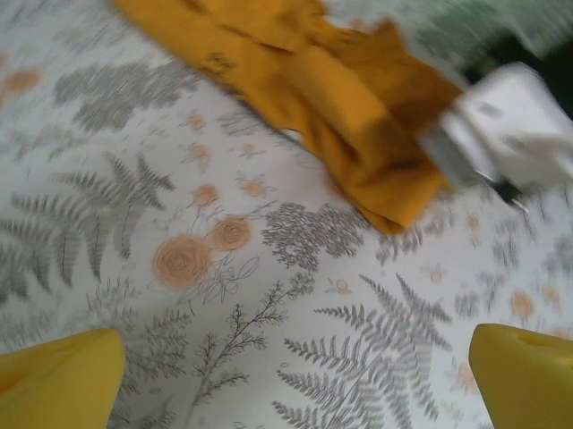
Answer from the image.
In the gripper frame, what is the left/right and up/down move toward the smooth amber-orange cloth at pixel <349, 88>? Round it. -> To point right at the smooth amber-orange cloth at pixel <349, 88>, I need to shift 4 cm to the right and 4 cm up.
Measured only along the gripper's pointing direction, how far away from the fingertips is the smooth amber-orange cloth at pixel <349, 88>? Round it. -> Counting only the direction the gripper points, the smooth amber-orange cloth at pixel <349, 88> is ahead of the jaw tips by 22 cm.
